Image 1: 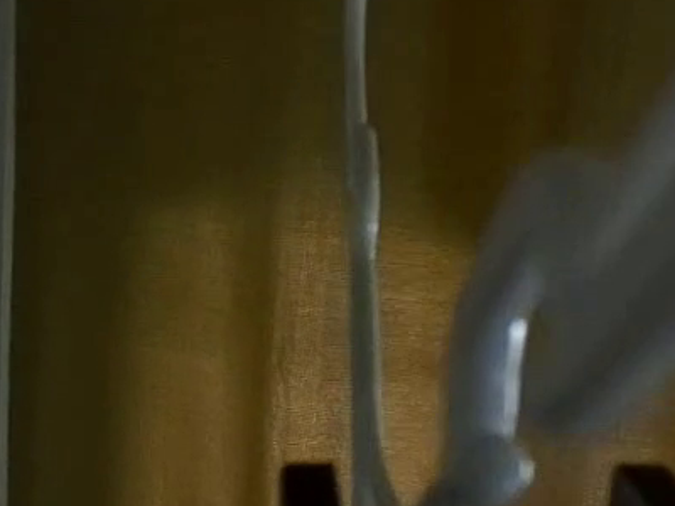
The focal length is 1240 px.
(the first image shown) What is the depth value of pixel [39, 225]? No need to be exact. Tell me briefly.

The camera is 110 centimeters from pixel [39, 225].

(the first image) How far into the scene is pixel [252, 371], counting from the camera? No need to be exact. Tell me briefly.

105 centimeters.

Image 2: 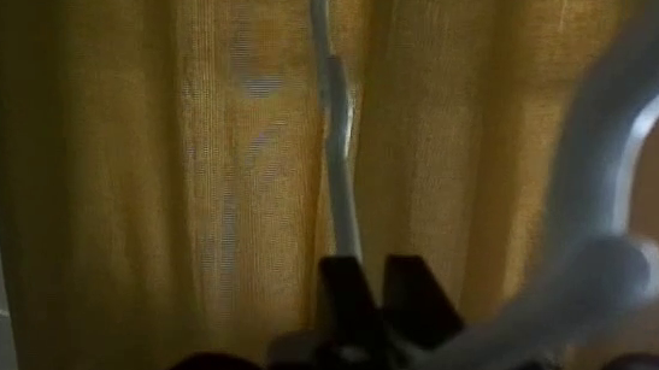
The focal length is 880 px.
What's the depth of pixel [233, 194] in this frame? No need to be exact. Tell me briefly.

That's 102 centimeters.

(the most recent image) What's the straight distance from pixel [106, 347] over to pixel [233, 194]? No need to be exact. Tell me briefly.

32 centimeters or so.

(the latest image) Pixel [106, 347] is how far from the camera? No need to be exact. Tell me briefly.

Maybe 116 centimeters.

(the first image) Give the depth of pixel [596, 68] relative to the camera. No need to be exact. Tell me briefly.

About 92 centimeters.

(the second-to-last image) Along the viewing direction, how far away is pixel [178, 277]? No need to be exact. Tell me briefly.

Roughly 106 centimeters from the viewpoint.

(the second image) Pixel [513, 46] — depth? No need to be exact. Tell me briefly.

About 94 centimeters.

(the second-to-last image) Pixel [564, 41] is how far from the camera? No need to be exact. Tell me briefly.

Depth: 94 centimeters.

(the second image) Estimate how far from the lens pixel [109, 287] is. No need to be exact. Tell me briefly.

It's roughly 113 centimeters from the lens.

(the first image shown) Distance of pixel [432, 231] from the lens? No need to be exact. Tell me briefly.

Somewhere near 99 centimeters.

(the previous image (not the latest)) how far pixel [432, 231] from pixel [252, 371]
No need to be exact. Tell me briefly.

It comes to 20 centimeters.

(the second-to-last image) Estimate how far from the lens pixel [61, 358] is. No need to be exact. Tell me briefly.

It's about 112 centimeters away.

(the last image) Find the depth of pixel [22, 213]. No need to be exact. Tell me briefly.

Estimated at 110 centimeters.

